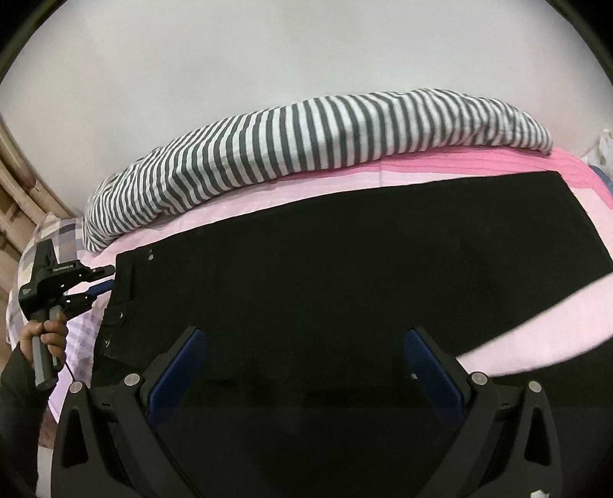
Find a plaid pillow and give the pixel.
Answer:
[57, 229]

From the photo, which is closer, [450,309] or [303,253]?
[450,309]

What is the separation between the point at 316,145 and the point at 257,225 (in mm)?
121

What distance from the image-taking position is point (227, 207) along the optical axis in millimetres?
319

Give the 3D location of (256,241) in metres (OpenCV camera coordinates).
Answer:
(-0.053, -0.021, 0.260)

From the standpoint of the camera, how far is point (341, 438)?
127 millimetres

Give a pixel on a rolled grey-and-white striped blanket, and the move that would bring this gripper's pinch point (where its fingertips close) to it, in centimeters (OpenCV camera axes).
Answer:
[306,134], offset (0.2, -19.0, 13.0)

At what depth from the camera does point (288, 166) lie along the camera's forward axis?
11.25 inches

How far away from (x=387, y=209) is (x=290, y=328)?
0.513ft

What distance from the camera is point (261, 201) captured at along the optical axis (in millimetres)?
307

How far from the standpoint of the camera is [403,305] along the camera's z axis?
0.178 meters

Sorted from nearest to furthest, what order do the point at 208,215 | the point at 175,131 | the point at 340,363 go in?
the point at 340,363, the point at 208,215, the point at 175,131

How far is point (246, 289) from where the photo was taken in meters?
0.225

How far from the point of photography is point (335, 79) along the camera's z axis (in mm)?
307

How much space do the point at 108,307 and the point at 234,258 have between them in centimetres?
23.3

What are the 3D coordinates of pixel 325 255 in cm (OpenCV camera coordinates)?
(2.0, -0.4, 22.5)

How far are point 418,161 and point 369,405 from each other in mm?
289

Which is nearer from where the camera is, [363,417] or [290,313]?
[363,417]

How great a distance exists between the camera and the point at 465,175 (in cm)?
23.7

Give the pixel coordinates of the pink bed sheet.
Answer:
(536, 337)
